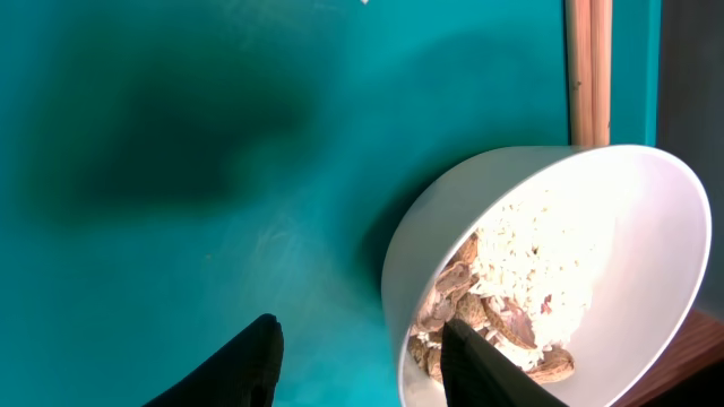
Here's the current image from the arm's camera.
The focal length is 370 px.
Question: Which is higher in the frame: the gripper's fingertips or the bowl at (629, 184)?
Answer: the bowl at (629, 184)

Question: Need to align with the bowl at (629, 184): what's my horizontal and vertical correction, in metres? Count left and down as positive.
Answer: -0.10, -0.02

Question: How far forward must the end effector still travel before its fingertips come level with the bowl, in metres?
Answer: 0.05

